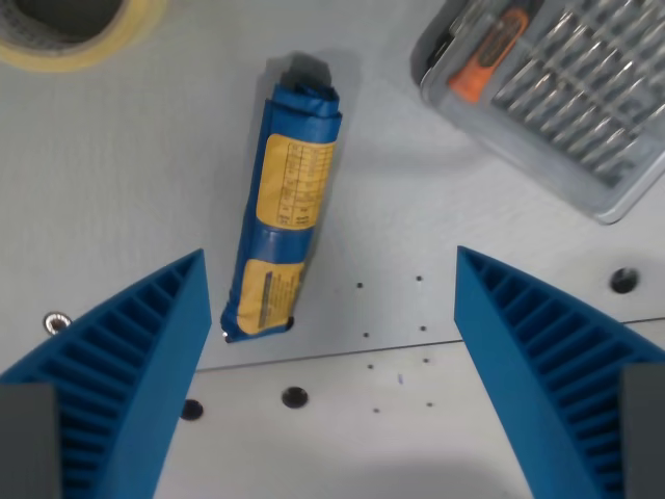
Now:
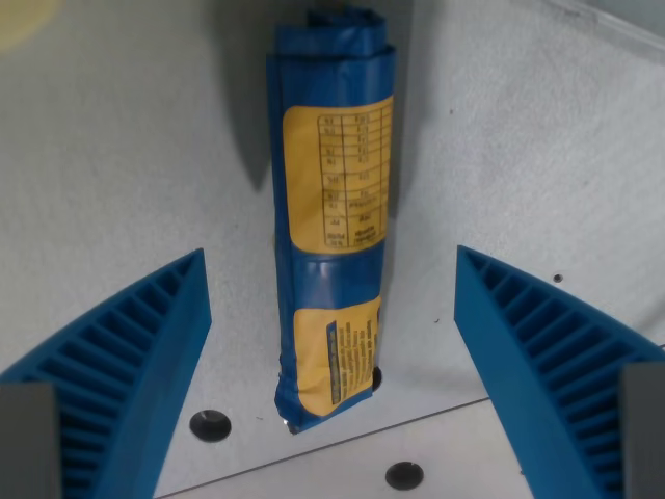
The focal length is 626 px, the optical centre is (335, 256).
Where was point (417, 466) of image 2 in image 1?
[305, 392]
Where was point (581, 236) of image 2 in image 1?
[437, 254]
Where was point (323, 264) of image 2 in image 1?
[272, 233]
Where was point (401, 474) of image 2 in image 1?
[292, 396]
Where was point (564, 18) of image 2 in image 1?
[446, 120]
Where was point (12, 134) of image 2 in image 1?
[92, 107]
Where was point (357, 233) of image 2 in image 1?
[298, 218]
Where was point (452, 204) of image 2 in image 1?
[362, 216]
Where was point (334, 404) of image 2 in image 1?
[259, 328]
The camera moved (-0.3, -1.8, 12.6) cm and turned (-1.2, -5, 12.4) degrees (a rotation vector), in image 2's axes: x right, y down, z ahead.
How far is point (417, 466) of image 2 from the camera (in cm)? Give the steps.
Same point in image 1: (305, 392)
Lens distortion: small
With the camera's turn undone = (305, 392) rotated by (1.2, 5, -12.4) degrees = (388, 376)
Parallax in y = 376 − 466 = -90 px
Pixels from centre = 376 − 256 = 120 px
Depth = (focal length × move down − pixels from centre × move ahead) / parallax = (626 × (-1.8) − 120 × 12.6) / (-90) = (-1126.8 − 1512) / (-90) = -2638.8 / (-90) = 29.3 cm
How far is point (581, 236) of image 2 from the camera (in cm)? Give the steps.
Same point in image 1: (437, 254)
Lens distortion: small
With the camera's turn undone = (437, 254) rotated by (1.2, 5, -12.4) degrees = (489, 213)
Parallax in x = 489 − 581 = -92 px
Pixels from centre = 489 − 335 = 154 px
Depth = (focal length × move right − pixels from centre × move ahead) / parallax = (626 × (-0.3) − 154 × 12.6) / (-92) = (-187.8 − 1940.4) / (-92) = -2128.2 / (-92) = 23.1 cm
